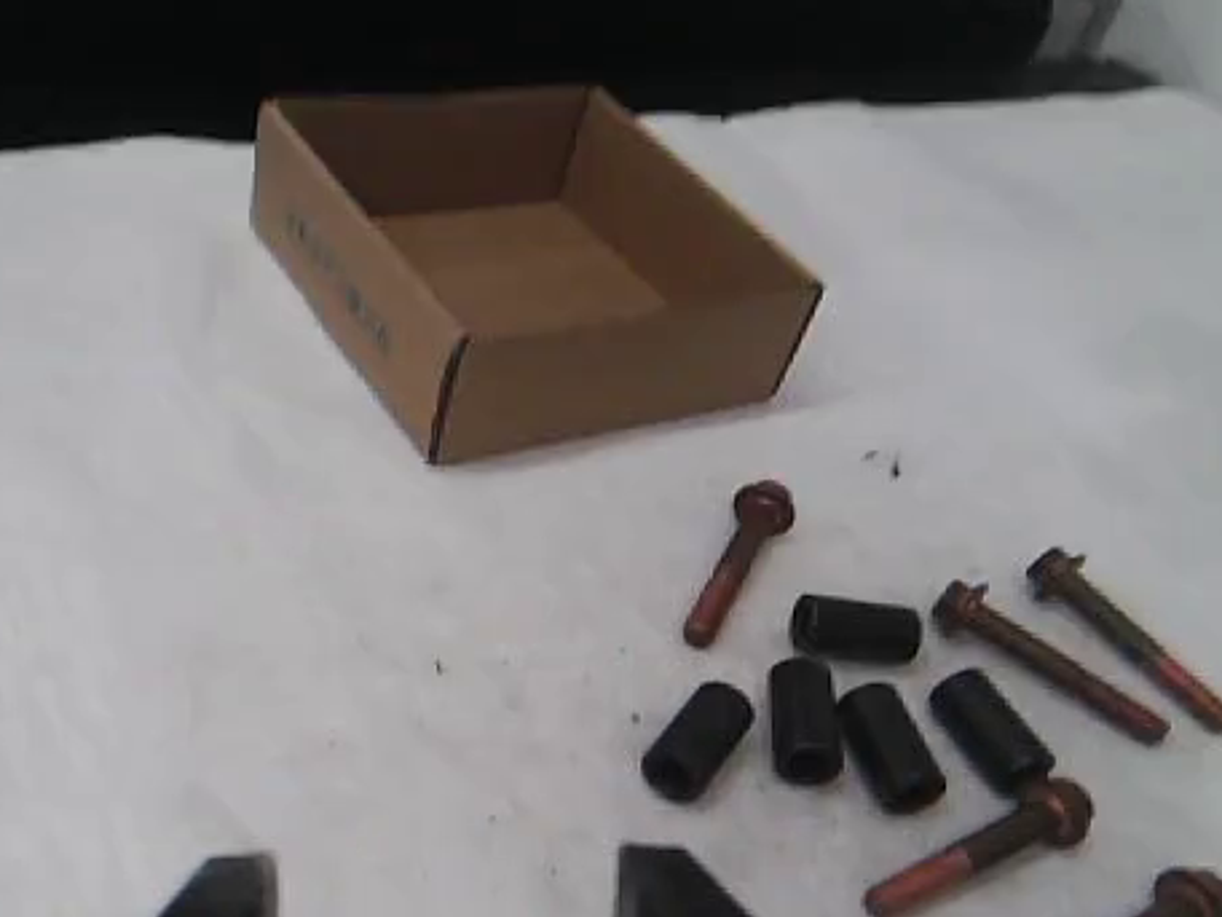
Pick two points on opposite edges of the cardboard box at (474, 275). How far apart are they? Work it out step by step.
Real size ≈ 17.0 cm
Edge pixels: (296, 283), (796, 261)
Size in pixels = sqrt((796 - 296)^2 + (283 - 261)^2) = 500 px
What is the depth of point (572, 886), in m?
0.305
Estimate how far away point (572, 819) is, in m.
0.319
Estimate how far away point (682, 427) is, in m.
0.442
